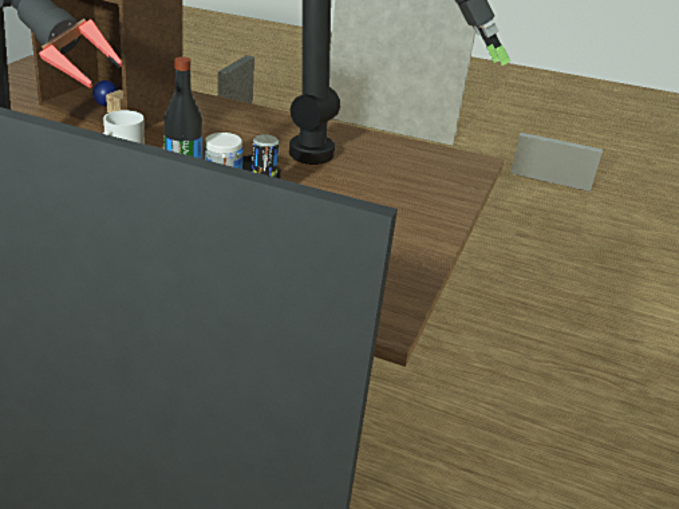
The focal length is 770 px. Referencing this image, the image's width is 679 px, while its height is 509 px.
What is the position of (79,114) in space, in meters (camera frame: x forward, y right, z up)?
(1.870, -0.656, 0.354)

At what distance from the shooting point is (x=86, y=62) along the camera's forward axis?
201.2cm

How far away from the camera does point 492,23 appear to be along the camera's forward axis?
1423 millimetres

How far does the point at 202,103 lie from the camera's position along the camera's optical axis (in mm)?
2032

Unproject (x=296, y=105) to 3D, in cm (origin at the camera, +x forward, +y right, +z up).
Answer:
(172.1, -9.7, 33.7)

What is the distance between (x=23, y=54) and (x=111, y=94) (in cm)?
54.8

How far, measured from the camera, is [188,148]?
4.824 feet

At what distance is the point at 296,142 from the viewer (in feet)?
5.859

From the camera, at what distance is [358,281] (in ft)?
2.691

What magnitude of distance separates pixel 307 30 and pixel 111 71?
0.682m

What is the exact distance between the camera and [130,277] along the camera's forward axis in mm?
941

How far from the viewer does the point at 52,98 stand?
76.53 inches

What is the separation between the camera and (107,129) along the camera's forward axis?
1.637 metres

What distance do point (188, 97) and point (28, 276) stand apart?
55.7 centimetres

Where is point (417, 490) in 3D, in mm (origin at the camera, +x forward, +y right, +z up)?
(2211, 215, -667)
